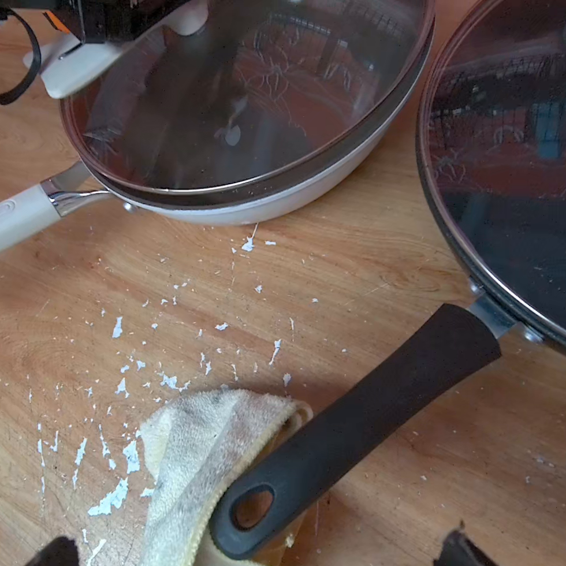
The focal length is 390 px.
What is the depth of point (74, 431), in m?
0.336
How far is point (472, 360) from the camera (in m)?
0.188
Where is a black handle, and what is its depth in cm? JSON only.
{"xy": [450, 347], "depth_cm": 19.1}
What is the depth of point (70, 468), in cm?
32.5
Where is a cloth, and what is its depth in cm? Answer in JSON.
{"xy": [192, 434], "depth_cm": 26.7}
